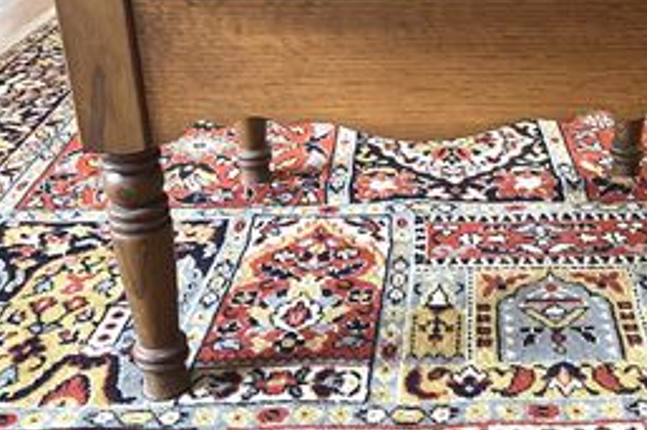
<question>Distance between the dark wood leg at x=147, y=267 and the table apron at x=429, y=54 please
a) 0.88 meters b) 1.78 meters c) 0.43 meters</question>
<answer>c</answer>
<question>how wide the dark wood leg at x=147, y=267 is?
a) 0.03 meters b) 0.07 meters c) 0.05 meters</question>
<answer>b</answer>
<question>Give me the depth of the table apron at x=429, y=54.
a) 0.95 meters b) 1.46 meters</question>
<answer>b</answer>
